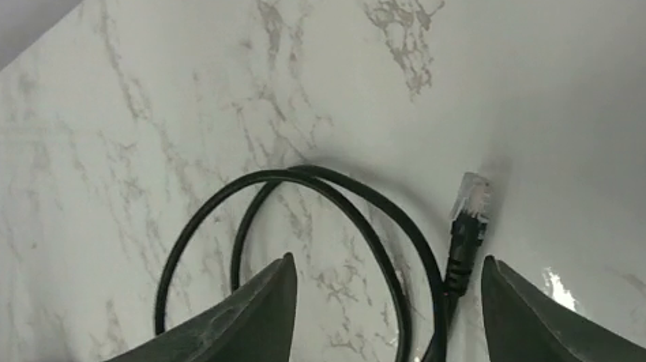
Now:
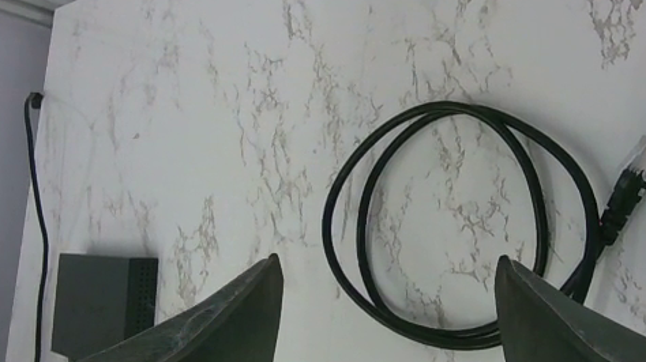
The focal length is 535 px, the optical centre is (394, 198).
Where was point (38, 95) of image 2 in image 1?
out of view
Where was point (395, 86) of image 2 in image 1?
[235, 155]
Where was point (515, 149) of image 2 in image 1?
[349, 211]
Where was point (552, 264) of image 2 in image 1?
[417, 324]
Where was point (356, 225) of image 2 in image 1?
hidden
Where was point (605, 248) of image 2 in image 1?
[459, 300]
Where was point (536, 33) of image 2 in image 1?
[343, 74]
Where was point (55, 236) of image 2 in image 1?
out of view
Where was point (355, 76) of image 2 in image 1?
[198, 151]
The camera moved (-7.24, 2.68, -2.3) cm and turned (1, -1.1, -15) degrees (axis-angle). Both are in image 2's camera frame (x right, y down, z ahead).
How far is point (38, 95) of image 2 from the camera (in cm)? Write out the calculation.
Match in image 1: out of view, so can't triangulate
Estimated depth ~ 69.6 cm
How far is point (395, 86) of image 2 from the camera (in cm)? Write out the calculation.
Match in image 1: (235, 155)
Lens distortion: small
Without the rotation = (235, 155) rotated by (-1, 1.1, 15) degrees = (261, 126)
Parallax in x = 261 - 395 = -134 px
Pixels from centre = 261 - 394 = -133 px
Depth = (focal length * move right - pixels from centre * move ahead) / parallax = (535 * (-7.24) - (-133) * (-2.3)) / (-134) = (-3873.4 - 305.9) / (-134) = -4179.3 / (-134) = 31.2 cm
